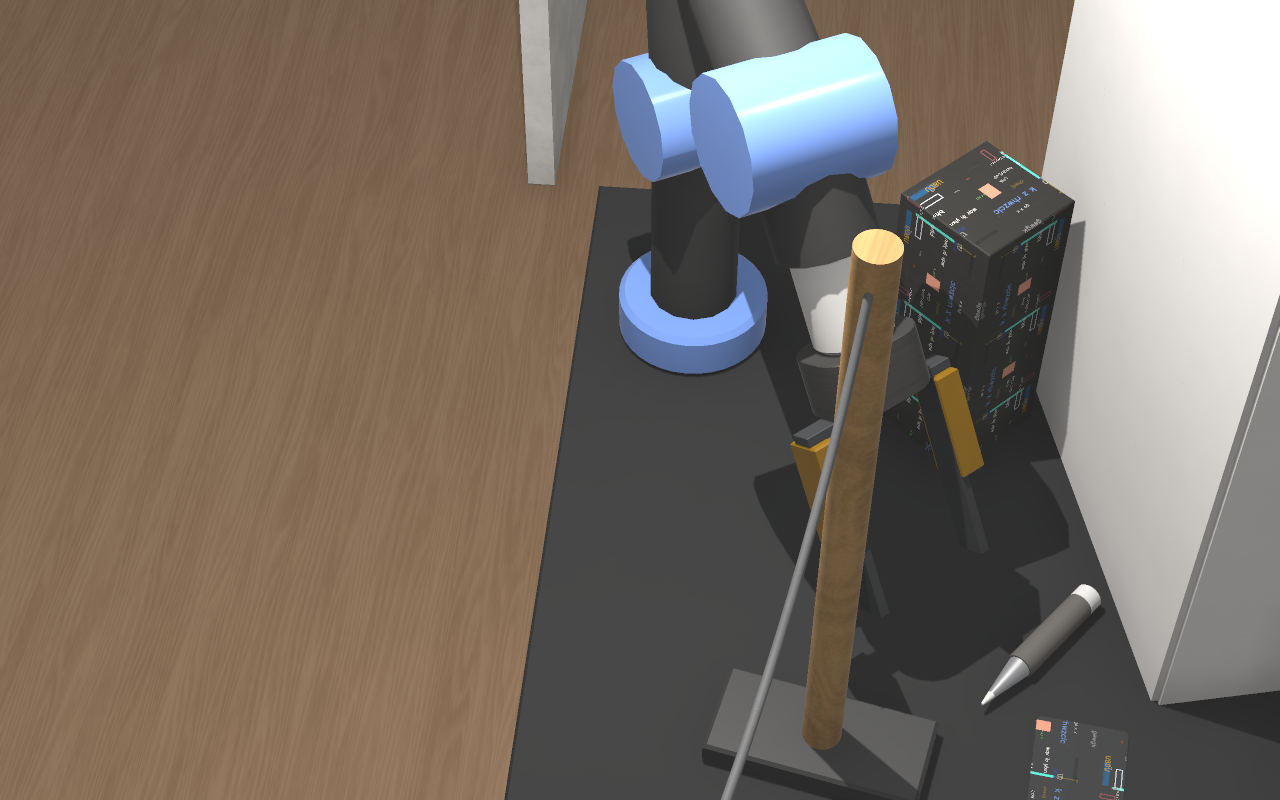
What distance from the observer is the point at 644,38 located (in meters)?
2.71

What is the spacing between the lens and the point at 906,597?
1308mm

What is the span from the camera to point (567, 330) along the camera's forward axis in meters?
2.35

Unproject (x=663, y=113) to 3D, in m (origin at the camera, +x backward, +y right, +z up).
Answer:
(-1.277, 0.014, 0.174)

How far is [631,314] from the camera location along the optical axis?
4.688 feet

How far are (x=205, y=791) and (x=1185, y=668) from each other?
1.04 meters

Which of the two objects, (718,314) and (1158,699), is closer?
(1158,699)

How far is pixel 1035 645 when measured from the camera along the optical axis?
1.26m

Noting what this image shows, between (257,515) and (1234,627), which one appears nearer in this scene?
(1234,627)

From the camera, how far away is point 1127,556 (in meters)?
1.27

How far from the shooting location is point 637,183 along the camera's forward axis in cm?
251.9

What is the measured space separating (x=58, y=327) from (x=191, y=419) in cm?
21.9

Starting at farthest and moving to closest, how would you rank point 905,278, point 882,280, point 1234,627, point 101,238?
point 101,238
point 905,278
point 1234,627
point 882,280

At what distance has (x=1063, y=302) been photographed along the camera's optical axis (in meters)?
1.34

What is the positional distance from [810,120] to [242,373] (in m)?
1.34

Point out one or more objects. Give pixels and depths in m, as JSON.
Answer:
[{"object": "box", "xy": [982, 283], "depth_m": 1.253}]

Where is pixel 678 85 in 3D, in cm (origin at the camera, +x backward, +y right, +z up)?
(-128.2, 2.4, 19.2)

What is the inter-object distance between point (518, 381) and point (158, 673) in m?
0.51
